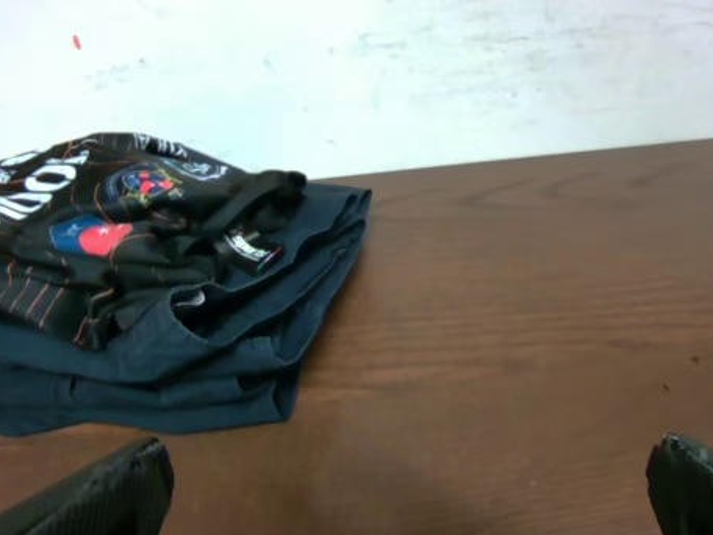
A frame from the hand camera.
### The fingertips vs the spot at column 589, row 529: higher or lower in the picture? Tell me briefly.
In the picture, the fingertips appear higher than the spot at column 589, row 529.

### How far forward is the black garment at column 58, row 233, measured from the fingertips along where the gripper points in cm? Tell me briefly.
Estimated 18.5 cm.

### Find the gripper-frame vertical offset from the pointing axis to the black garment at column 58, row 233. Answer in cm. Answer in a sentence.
Move 2.4 cm down.

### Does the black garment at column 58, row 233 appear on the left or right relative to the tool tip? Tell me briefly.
Should be left.

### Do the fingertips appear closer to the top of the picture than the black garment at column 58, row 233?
No.

